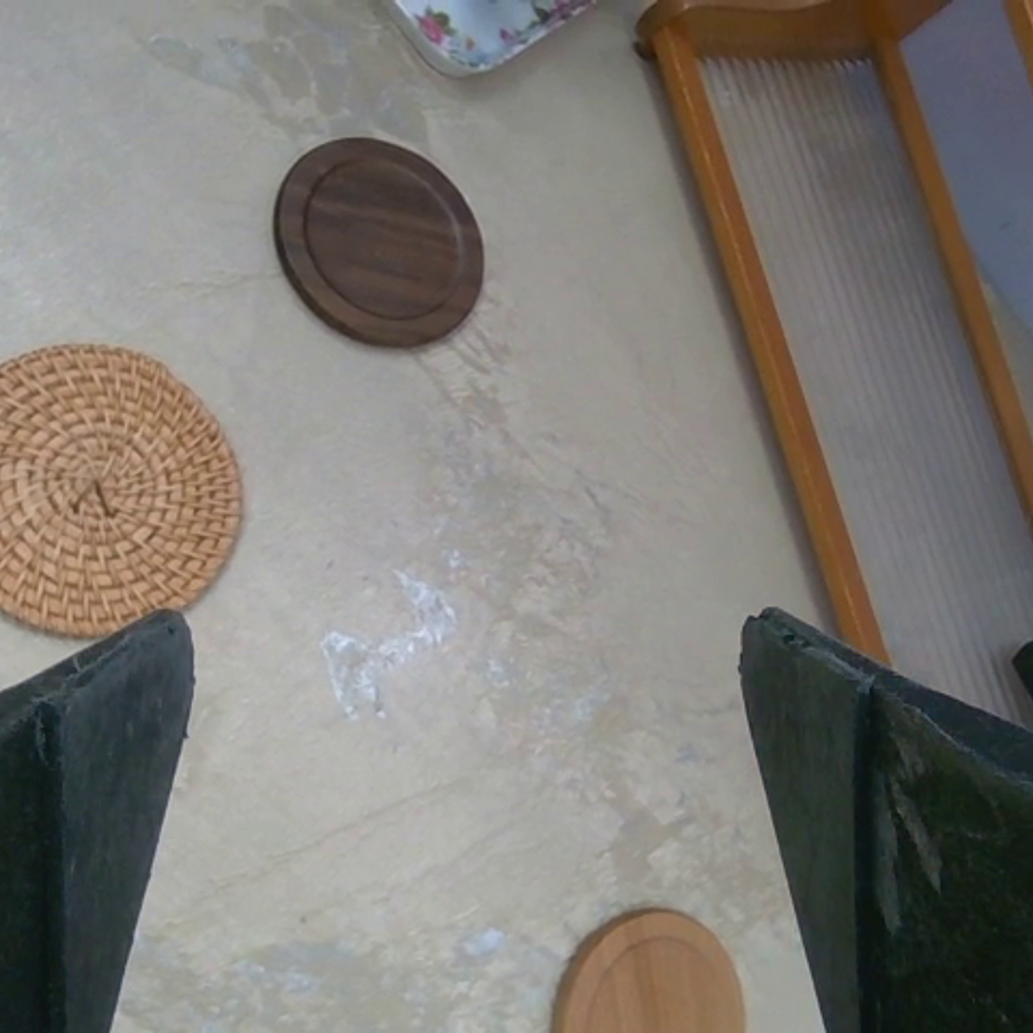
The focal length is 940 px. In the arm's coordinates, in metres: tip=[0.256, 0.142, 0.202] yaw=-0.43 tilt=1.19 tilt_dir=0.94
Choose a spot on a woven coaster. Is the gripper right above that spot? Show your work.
Woven coaster: pixel (87, 487)
Going straight down, the gripper lands at: (223, 703)
Gap right in the picture ≈ -0.051 m
Gap up in the picture ≈ 0.068 m
Picture right, in the arm's axes = (cos(yaw), sin(yaw)) = (cos(-0.43), sin(-0.43)) = (0.909, -0.417)
Picture up, in the arm's axes = (-sin(yaw), cos(yaw)) = (0.417, 0.909)
Move = gap right * picture right + gap up * picture up = -0.051 * (0.909, -0.417) + 0.068 * (0.417, 0.909) = (-0.018, 0.083) m
New position = tip + move = (0.256, 0.142) + (-0.018, 0.083) = (0.238, 0.225) m
Length of the move = sqrt((-0.018)^2 + 0.083^2) = 0.085 m
Lined up (within 0.02 m)? 0.085 >= 0.02, so no
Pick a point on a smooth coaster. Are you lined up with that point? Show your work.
Smooth coaster: pixel (646, 975)
Going straight down, the gripper lands at: (223, 703)
Gap right in the picture ≈ 0.172 m
Gap up in the picture ≈ -0.104 m
Picture right, in the arm's axes = (cos(yaw), sin(yaw)) = (cos(-0.43), sin(-0.43)) = (0.909, -0.417)
Picture up, in the arm's axes = (-sin(yaw), cos(yaw)) = (0.417, 0.909)
Move = gap right * picture right + gap up * picture up = 0.172 * (0.909, -0.417) + (-0.104) * (0.417, 0.909) = (0.113, -0.166) m
New position = tip + move = (0.256, 0.142) + (0.113, -0.166) = (0.369, -0.024) m
Length of the move = sqrt(0.113^2 + (-0.166)^2) = 0.201 m
Lined up (within 0.02 m)? 0.201 >= 0.02, so no
